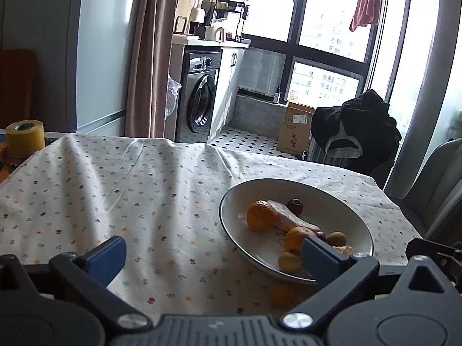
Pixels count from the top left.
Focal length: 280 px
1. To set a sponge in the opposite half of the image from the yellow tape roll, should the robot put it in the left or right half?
Right.
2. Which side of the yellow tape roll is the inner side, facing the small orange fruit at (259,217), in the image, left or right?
Right.
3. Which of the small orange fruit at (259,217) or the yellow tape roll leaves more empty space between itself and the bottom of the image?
The yellow tape roll.
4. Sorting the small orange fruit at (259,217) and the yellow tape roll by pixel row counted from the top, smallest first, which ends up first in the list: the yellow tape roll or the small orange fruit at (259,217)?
The yellow tape roll.
